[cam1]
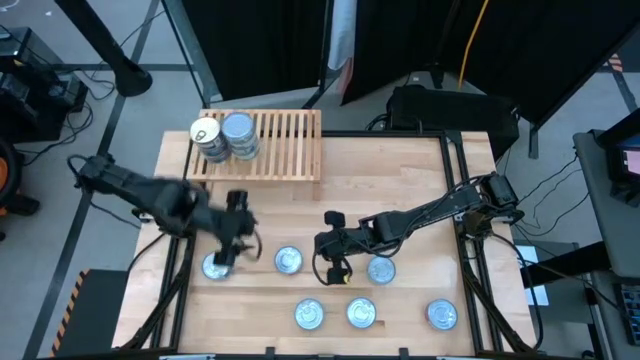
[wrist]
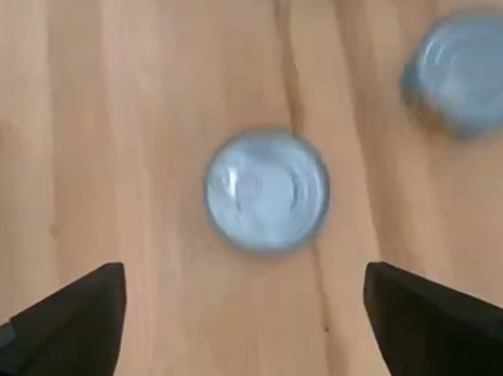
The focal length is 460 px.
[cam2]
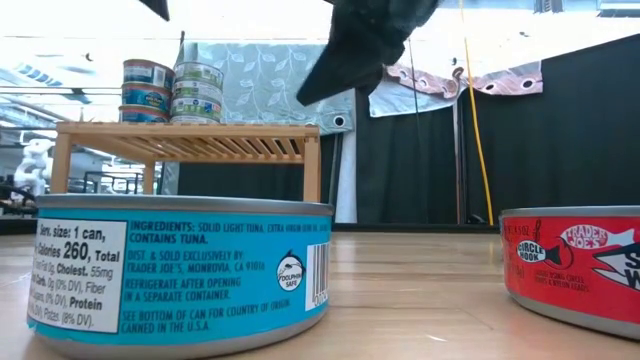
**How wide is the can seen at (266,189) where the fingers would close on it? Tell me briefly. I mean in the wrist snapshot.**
About 83 mm across.

